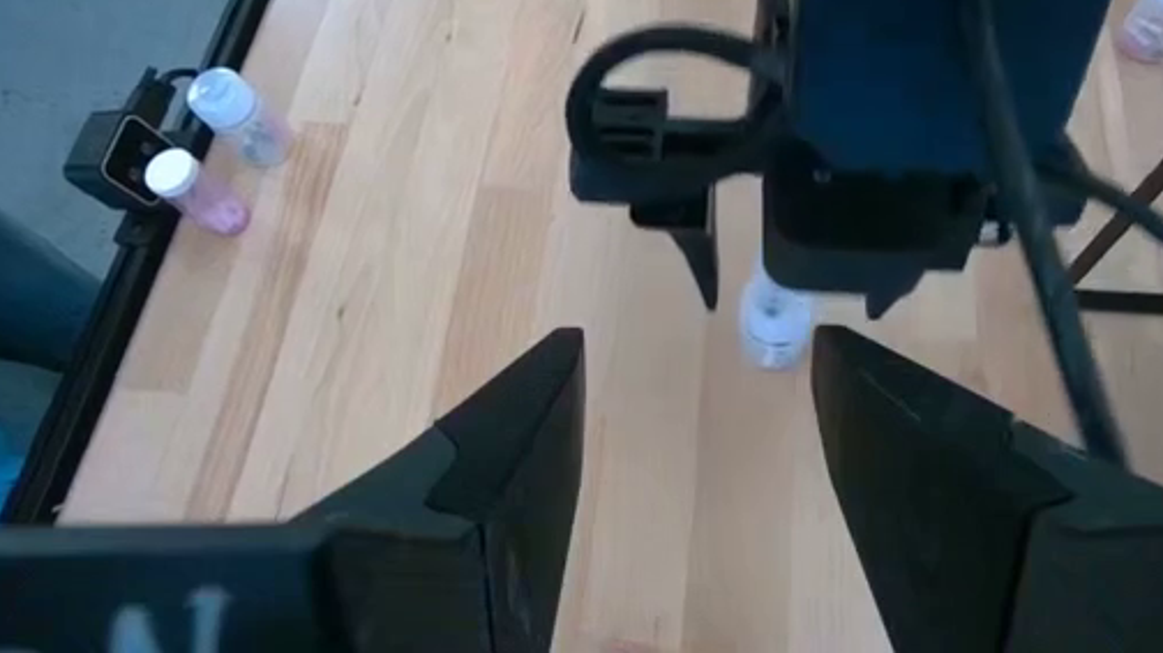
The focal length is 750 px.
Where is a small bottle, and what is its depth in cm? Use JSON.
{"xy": [178, 181], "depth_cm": 39.9}
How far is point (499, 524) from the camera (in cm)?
6.1
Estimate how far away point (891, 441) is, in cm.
8.5
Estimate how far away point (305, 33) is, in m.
0.520
